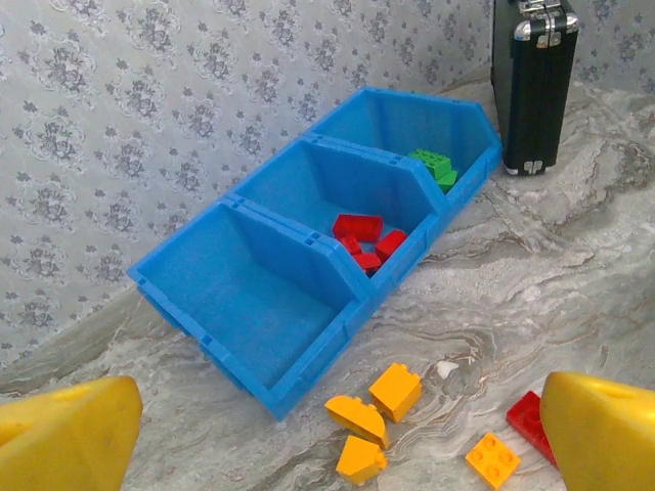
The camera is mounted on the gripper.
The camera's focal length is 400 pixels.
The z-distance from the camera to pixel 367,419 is 14.4in.
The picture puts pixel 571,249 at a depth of 18.8in.
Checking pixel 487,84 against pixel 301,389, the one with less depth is pixel 301,389.
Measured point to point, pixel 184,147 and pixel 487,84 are 23.2in apart.
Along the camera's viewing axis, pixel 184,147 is 23.4in out.
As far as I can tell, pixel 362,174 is 21.0in from the camera.
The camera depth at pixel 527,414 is 13.6in.
